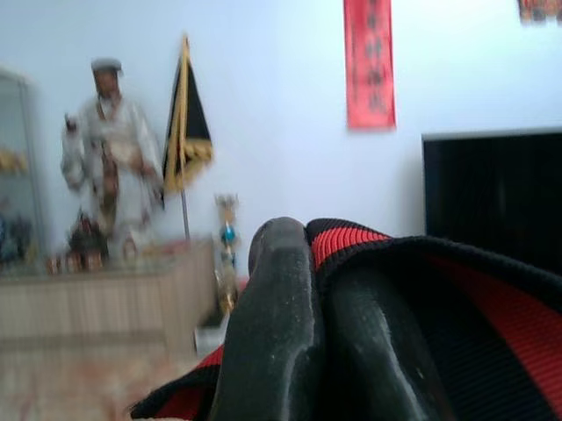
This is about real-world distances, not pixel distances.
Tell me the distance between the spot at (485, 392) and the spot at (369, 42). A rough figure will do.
149 cm

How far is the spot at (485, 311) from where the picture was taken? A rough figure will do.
7 cm

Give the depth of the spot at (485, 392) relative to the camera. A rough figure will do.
6 cm

